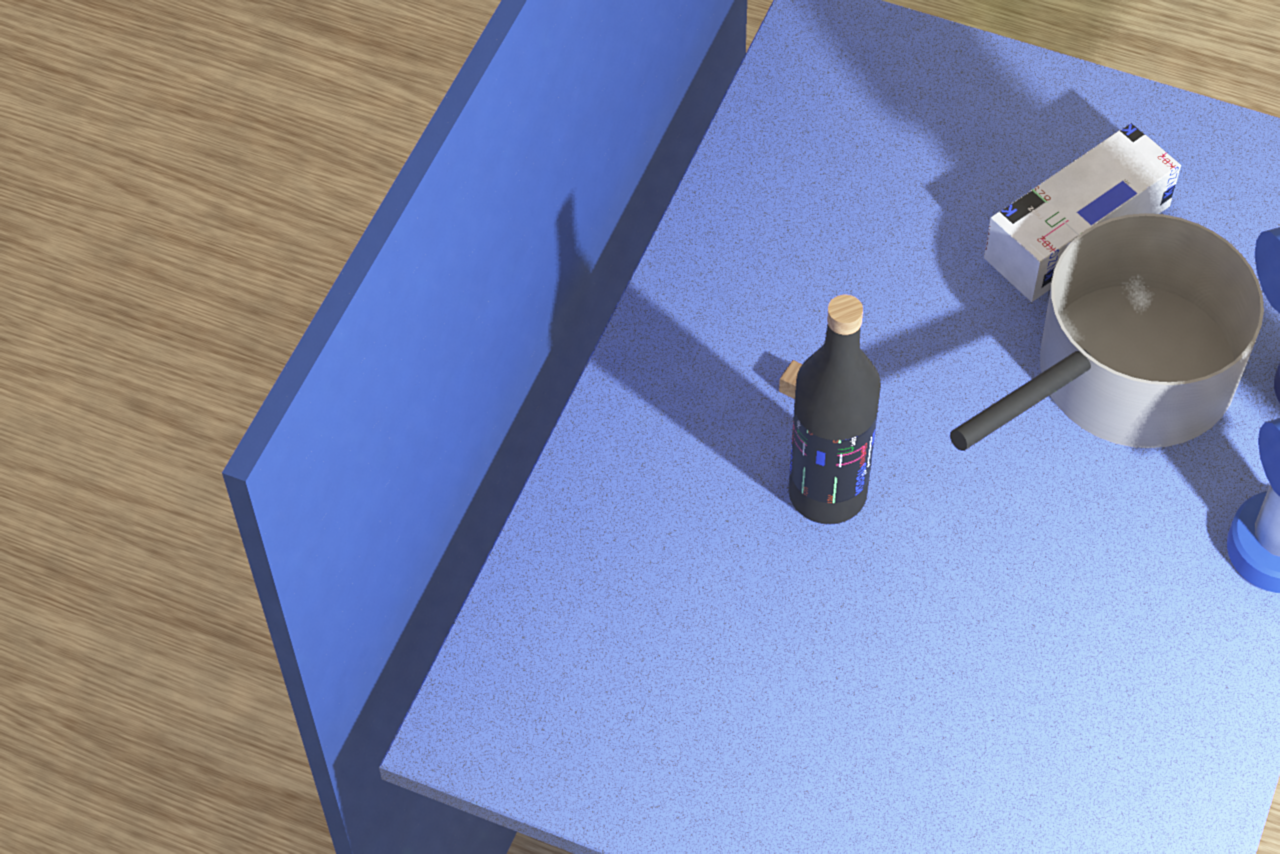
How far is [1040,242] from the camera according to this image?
2442mm

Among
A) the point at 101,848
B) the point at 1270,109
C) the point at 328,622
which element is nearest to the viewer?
the point at 328,622

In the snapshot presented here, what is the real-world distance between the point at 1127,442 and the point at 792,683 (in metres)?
0.417

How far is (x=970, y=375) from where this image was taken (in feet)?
8.008

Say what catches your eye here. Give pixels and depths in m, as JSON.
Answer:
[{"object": "box", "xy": [1078, 206], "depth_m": 2.465}]

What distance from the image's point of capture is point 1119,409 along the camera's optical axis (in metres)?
2.345

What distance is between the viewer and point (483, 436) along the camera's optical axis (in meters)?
2.378

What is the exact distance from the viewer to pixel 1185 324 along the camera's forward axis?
2.465 meters

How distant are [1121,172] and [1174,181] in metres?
0.063

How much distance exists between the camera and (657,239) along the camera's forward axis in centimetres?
253.6

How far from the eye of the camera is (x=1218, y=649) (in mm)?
2274

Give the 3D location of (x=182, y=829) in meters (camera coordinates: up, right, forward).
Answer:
(-0.503, -0.572, 3.095)

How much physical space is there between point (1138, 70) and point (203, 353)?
145.7 cm

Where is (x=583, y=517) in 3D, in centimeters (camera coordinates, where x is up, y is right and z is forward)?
(-8.6, -5.4, 236.0)

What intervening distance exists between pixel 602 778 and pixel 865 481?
0.374 m

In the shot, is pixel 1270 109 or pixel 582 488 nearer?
pixel 582 488

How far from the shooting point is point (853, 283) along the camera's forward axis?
98.54 inches

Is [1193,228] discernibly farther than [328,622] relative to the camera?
Yes
